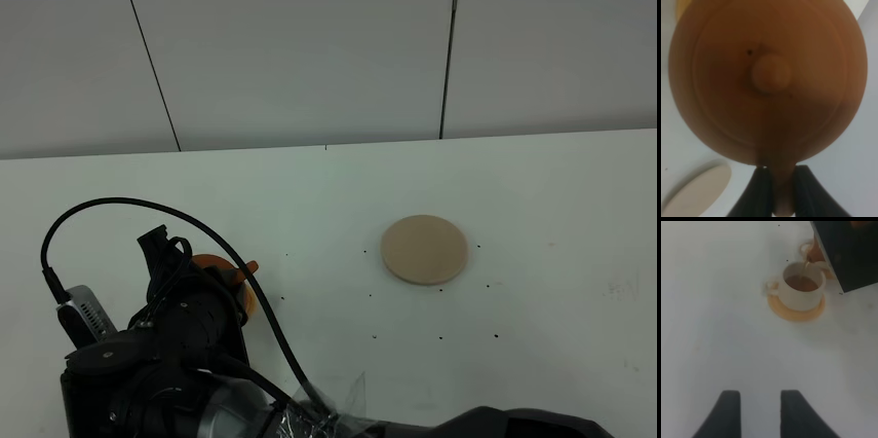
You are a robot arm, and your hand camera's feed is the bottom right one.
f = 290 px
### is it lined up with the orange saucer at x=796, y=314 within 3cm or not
nope

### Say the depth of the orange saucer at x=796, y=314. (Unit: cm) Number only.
32.9

